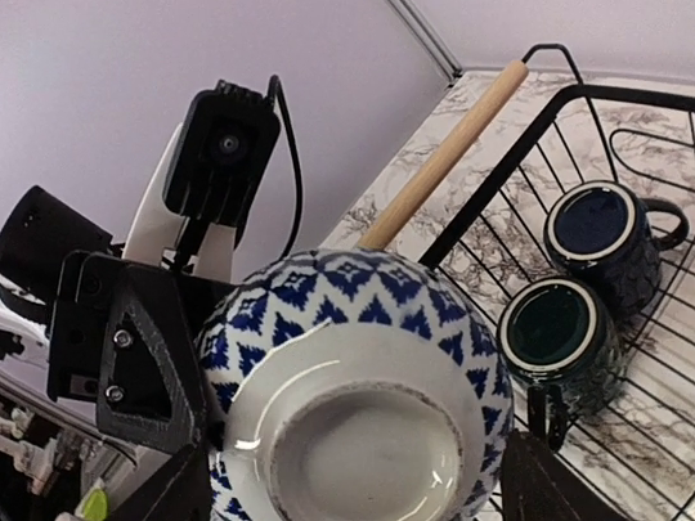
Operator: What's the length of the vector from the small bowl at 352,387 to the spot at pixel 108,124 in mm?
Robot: 680 mm
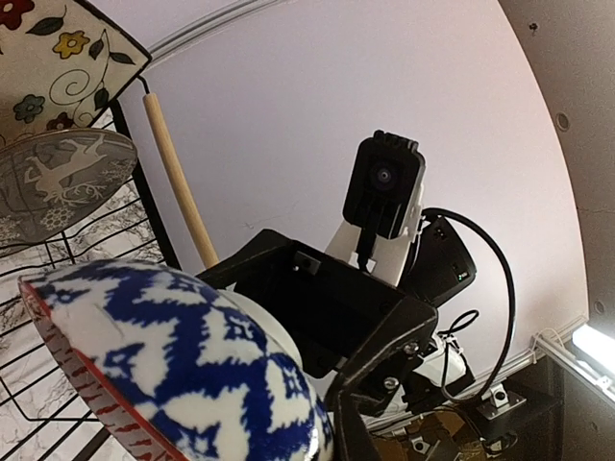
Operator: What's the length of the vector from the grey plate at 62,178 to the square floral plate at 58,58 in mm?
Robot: 113 mm
